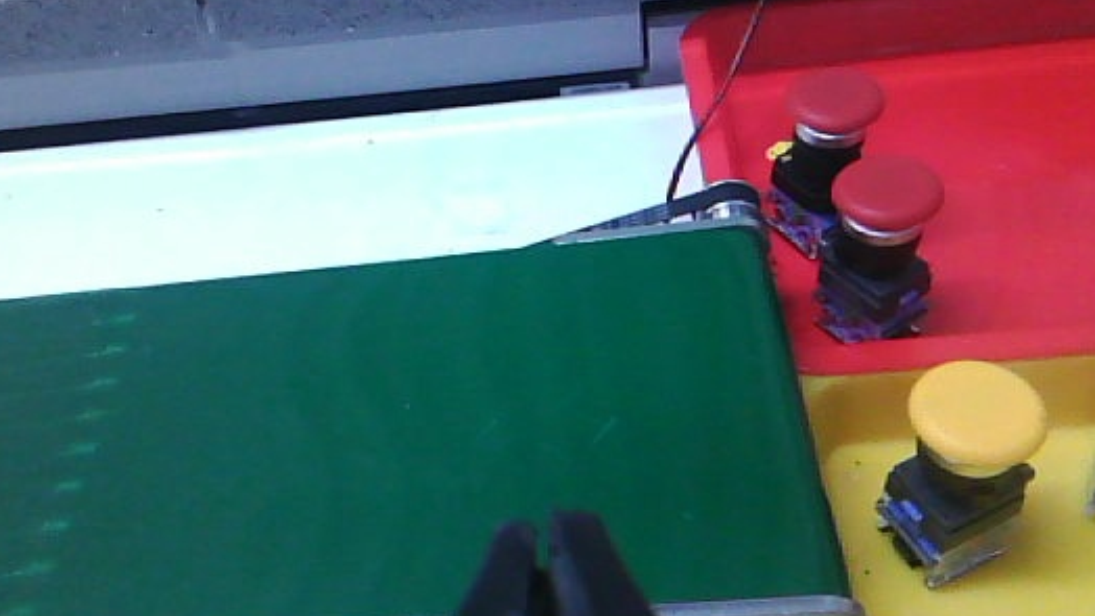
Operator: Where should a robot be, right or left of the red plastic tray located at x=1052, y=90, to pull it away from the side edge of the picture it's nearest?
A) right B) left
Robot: B
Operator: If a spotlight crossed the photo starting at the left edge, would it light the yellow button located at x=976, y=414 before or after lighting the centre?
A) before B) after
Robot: B
